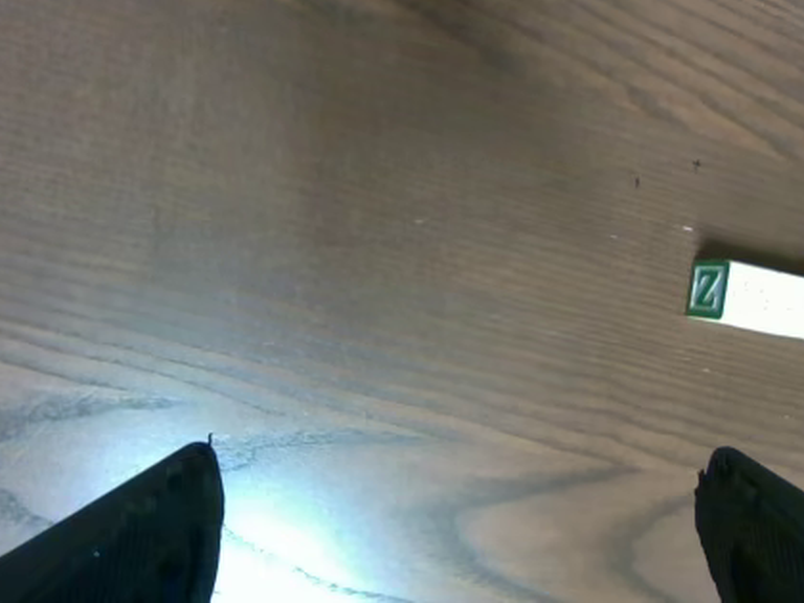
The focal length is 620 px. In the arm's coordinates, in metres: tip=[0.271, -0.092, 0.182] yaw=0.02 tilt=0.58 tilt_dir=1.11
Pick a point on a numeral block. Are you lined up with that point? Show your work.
Numeral block: pixel (760, 299)
Going straight down, the gripper lands at: (334, 355)
Gap right in the picture ≈ 0.203 m
Gap up in the picture ≈ 0.028 m
Picture right, in the arm's axes = (cos(yaw), sin(yaw)) = (cos(0.02), sin(0.02)) = (1.000, 0.020)
Picture up, in the arm's axes = (-sin(yaw), cos(yaw)) = (-0.020, 1.000)
Move = gap right · picture right + gap up · picture up = 0.203 · (1.000, 0.020) + 0.028 · (-0.020, 1.000) = (0.202, 0.032) m
Target = tip + move = (0.271, -0.092) + (0.202, 0.032) = (0.473, -0.060) m
Length of the move = √(0.202² + 0.032²) = 0.205 m
Lined up (within 0.02 m)? 0.205 ≥ 0.02, so no
